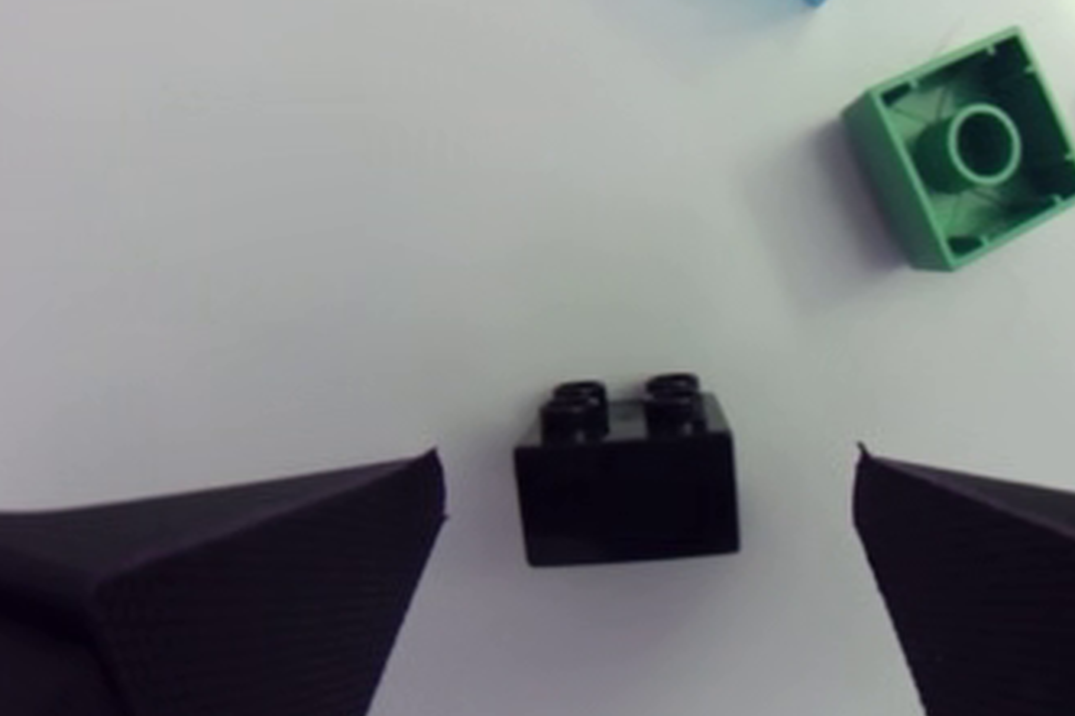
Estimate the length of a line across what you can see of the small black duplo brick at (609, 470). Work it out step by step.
True size ≈ 3.1 cm
Edges: (517, 478), (734, 461)
Apparent size = √((734 − 517)² + (478 − 461)²) = 218 px
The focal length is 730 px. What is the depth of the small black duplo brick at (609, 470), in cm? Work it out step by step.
Distance = focal length × true size ÷ apparent size = 730 × 3.1 ÷ 218 = 10.4 cm
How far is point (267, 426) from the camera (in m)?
0.134
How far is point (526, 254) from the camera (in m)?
0.132
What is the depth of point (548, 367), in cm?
13.3
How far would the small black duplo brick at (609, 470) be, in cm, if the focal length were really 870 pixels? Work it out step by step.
Distance = focal length × true size ÷ apparent size = 870 × 3.1 ÷ 218 = 12.4 cm
